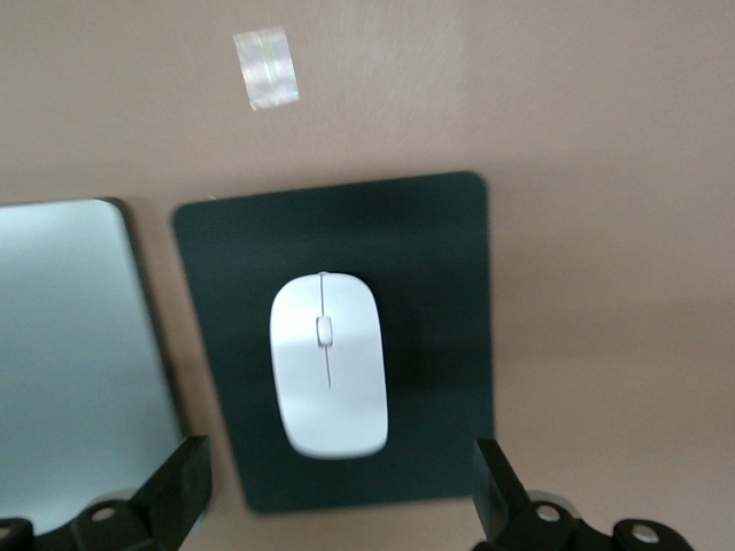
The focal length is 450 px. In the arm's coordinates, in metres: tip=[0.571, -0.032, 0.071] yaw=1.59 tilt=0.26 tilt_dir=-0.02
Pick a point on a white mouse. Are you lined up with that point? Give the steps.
White mouse: at (325, 324)
Spot straight below the gripper: (353, 337)
Gap right in the image ~ -0.015 m
Gap up in the image ~ 0.008 m
Image right, in the arm's axes = (cos(yaw), sin(yaw)) = (cos(1.59), sin(1.59)) = (-0.019, 1.000)
Image up, in the arm's axes = (-sin(yaw), cos(yaw)) = (-1.000, -0.019)
Move = gap right * image right + gap up * image up = -0.015 * (-0.019, 1.000) + 0.008 * (-1.000, -0.019) = (-0.008, -0.015) m
Target = tip + move = (0.571, -0.032) + (-0.008, -0.015) = (0.563, -0.047) m
Length of the move = sqrt((-0.008)**2 + (-0.015)**2) = 0.017 m
Lined up (within 0.02 m)? 0.017 < 0.02, so yes
